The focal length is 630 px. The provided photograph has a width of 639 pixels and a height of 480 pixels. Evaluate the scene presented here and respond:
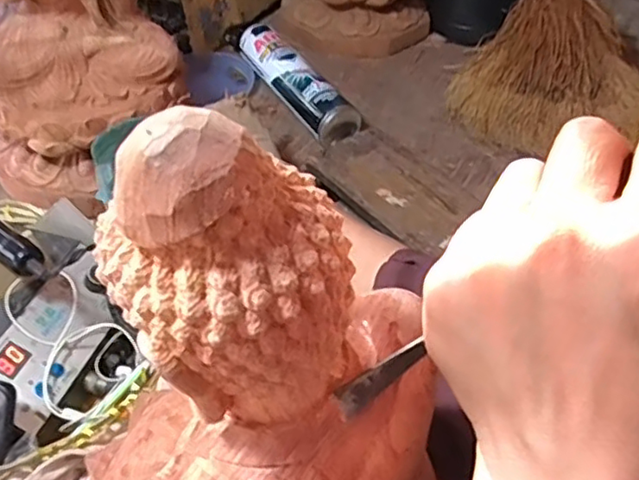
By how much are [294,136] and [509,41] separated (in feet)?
1.059

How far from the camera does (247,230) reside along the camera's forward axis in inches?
6.18

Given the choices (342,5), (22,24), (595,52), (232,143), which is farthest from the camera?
(342,5)

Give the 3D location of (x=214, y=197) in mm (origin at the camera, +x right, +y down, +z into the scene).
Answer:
(-24, -10, 148)

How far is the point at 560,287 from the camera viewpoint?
0.161 metres

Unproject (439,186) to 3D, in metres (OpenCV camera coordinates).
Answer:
(0.130, -0.058, 0.688)

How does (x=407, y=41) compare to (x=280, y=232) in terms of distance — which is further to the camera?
(x=407, y=41)

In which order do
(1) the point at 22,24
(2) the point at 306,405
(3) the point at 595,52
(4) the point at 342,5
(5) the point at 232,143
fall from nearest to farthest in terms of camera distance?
(5) the point at 232,143, (2) the point at 306,405, (1) the point at 22,24, (3) the point at 595,52, (4) the point at 342,5

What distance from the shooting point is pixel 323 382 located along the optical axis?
196 millimetres

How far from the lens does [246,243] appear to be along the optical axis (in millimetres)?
157

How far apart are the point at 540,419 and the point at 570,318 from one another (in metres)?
0.030

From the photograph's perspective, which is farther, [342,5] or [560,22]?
[342,5]

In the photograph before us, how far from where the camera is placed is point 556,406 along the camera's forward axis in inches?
6.64

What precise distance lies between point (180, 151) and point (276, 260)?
0.116ft

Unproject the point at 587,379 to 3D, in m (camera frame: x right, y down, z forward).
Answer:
(0.069, 0.036, 0.163)

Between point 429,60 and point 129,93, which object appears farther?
point 429,60

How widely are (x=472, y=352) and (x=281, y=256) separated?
63 mm

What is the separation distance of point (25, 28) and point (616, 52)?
72.8 centimetres

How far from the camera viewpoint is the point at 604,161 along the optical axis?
176 mm

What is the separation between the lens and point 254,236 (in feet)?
0.517

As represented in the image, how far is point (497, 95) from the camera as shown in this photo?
832 mm

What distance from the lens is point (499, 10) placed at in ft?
3.057

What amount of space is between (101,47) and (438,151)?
424mm
